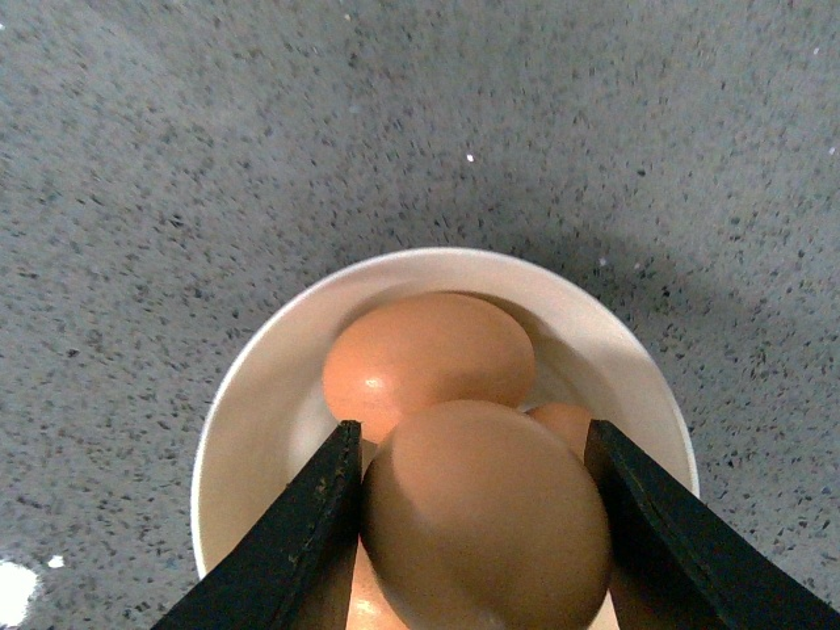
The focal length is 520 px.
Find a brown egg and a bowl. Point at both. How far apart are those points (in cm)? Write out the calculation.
Brown egg: at (424, 351), depth ~ 12.3 cm
Bowl: at (269, 419), depth ~ 13.5 cm
Gap across the image ~ 4.4 cm
Depth gap = 13.5 - 12.3 = 1.2 cm
Straight-line distance = sqrt(gap across the image**2 + depth gap**2) = sqrt(4.4**2 + 1.2**2) = 4.6 cm
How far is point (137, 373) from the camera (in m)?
0.169
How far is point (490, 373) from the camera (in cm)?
12.4
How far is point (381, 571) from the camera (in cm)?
8.4
